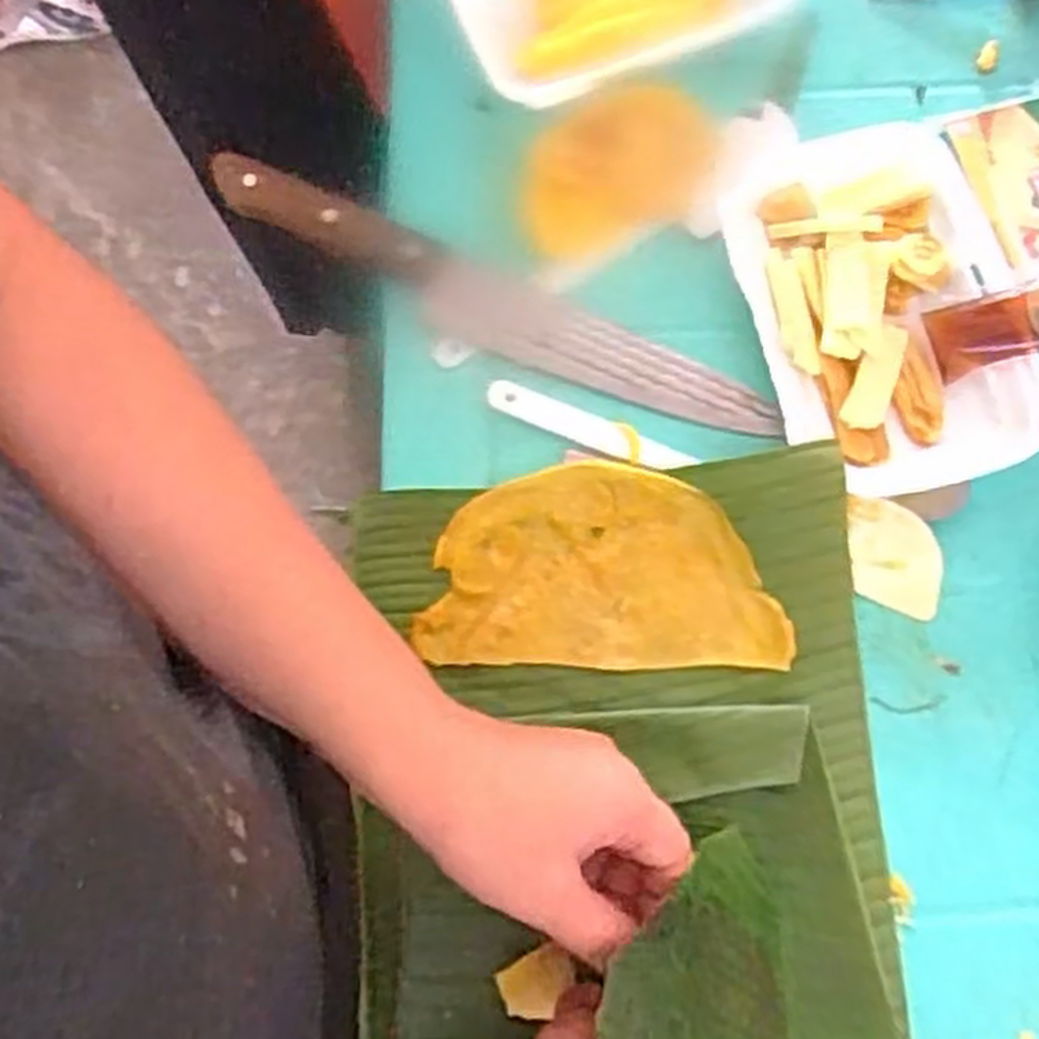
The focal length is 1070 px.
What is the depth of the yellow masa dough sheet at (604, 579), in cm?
50.0
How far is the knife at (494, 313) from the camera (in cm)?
53.2
